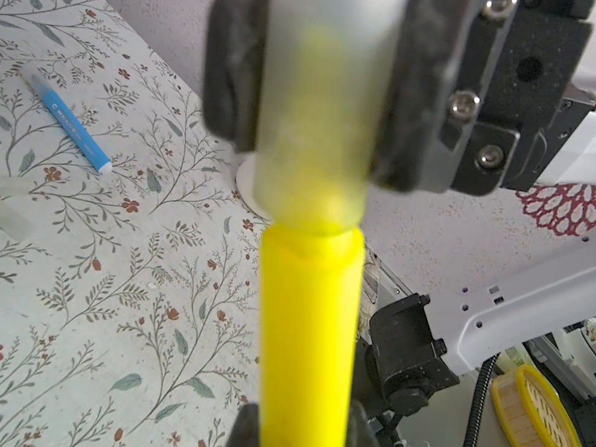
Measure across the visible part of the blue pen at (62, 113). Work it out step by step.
Real size: about 12.5 cm
Edges: (28, 70), (109, 172)
Apparent size = sqrt((109 - 28)^2 + (172 - 70)^2) = 130 px
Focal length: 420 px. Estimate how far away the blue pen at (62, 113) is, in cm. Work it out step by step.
Depth = focal length * real size / apparent size = 420 * 12.5 / 130 = 40.4 cm
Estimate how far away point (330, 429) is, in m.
0.066
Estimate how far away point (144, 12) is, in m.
0.683
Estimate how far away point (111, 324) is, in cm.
33.6
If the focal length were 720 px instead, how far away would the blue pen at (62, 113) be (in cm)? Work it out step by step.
Depth = focal length * real size / apparent size = 720 * 12.5 / 130 = 69.2 cm
